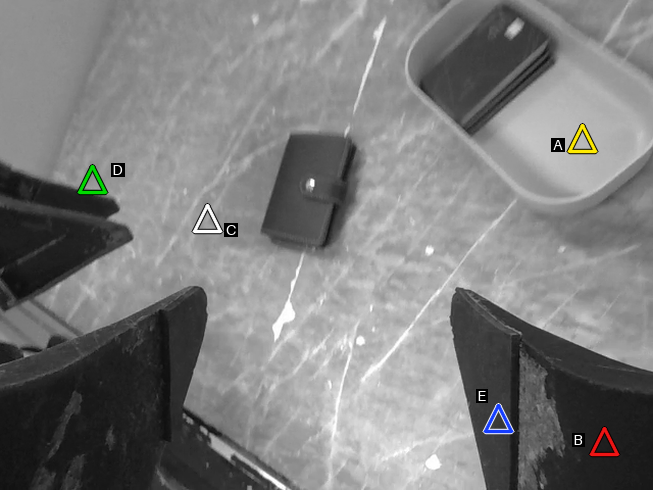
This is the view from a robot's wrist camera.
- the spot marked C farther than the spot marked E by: 0.397 m
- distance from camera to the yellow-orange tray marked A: 0.310 m
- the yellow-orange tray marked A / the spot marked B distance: 0.308 m
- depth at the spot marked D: 0.634 m
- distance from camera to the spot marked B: 0.060 m
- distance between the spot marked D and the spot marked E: 0.662 m
